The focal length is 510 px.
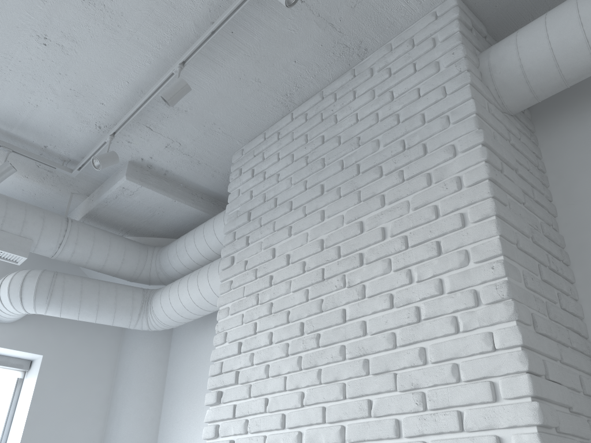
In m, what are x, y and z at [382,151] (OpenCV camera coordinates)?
(0.39, -0.31, 2.27)

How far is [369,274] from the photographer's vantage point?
2077 millimetres

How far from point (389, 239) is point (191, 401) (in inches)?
94.6

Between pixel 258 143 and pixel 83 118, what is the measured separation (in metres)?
1.06

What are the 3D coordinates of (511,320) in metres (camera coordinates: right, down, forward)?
(0.67, 0.30, 1.58)

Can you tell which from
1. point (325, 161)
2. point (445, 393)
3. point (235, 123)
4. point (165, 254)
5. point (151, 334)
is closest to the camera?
point (445, 393)

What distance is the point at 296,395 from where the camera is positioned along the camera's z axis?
7.01 feet

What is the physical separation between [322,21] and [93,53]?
47.3 inches

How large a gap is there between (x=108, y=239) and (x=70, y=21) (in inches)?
67.6

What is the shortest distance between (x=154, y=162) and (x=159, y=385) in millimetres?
1830

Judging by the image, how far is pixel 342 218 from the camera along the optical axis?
2.33m

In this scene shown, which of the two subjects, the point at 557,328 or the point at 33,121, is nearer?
the point at 557,328

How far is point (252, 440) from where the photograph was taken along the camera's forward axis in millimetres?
2244

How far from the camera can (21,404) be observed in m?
3.85

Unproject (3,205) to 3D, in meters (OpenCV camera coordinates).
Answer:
(-1.90, -0.11, 3.33)

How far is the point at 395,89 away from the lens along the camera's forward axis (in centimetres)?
236

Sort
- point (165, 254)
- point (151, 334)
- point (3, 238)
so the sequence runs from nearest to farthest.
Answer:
point (3, 238) < point (165, 254) < point (151, 334)

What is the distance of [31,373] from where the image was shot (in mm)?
3934

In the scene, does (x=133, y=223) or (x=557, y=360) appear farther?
(x=133, y=223)

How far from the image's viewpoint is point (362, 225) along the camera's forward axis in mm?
2221

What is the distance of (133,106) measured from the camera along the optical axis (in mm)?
3001

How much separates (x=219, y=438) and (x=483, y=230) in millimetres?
1587
